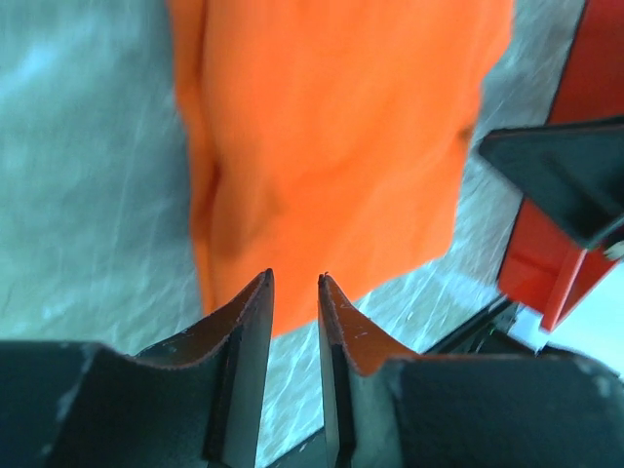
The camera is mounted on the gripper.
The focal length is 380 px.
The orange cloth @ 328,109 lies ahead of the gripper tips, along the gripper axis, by 0.08 metres.
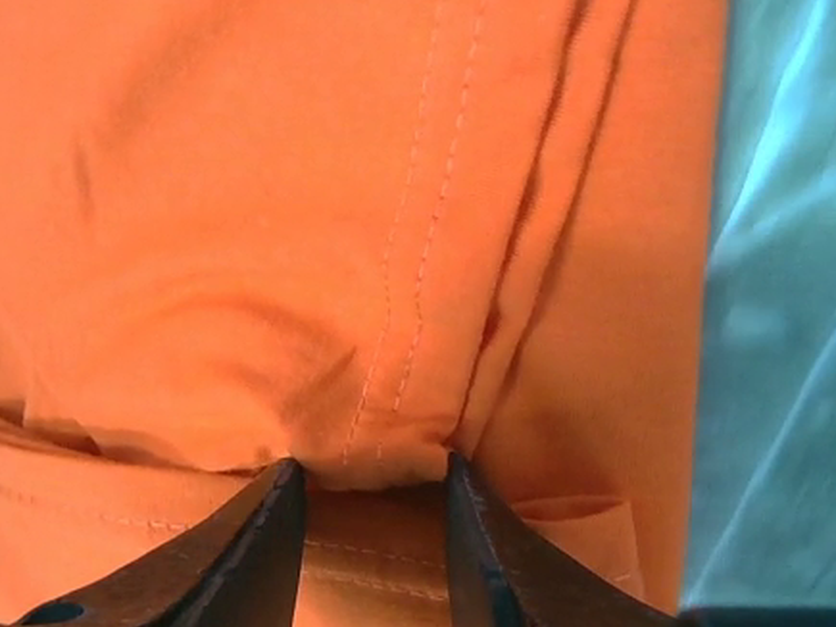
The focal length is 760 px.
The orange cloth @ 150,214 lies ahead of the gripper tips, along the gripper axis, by 0.04 metres.
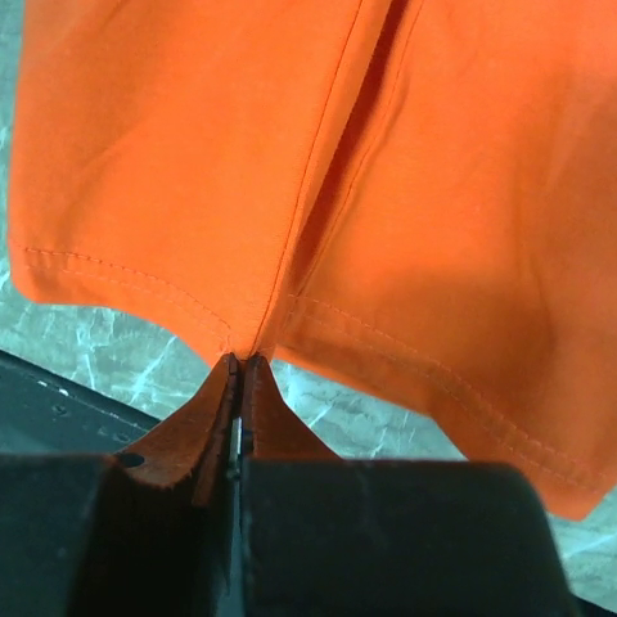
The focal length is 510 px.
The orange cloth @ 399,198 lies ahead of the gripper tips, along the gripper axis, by 0.03 metres.
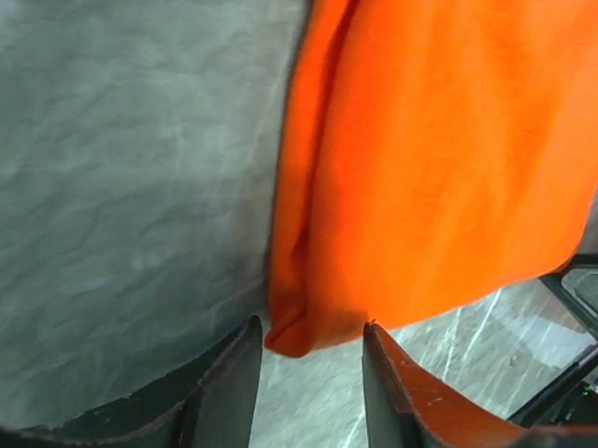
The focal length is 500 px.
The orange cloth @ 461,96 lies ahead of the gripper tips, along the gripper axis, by 0.06 metres.
